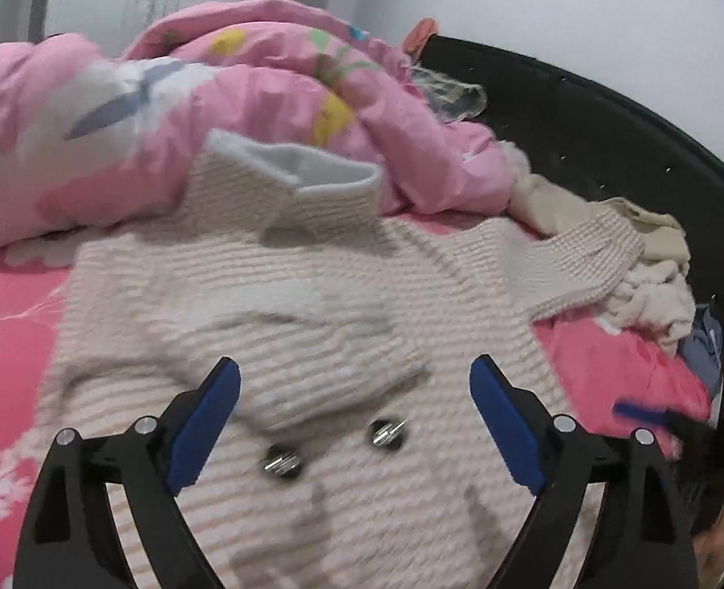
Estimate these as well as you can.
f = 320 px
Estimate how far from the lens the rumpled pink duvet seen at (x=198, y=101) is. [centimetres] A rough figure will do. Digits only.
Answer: 29
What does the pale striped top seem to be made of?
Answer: It seems to be made of soft, textured fabric.
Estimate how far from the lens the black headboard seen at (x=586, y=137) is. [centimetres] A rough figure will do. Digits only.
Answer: 64
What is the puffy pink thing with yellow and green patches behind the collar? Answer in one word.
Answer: Duvet
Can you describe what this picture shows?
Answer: A gripper is held over a bed where a pale striped top with a high collar is laid out, with a bunched-up pink bedcover and other clothes around it.
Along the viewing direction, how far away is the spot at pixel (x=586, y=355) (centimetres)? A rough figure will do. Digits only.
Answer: 34
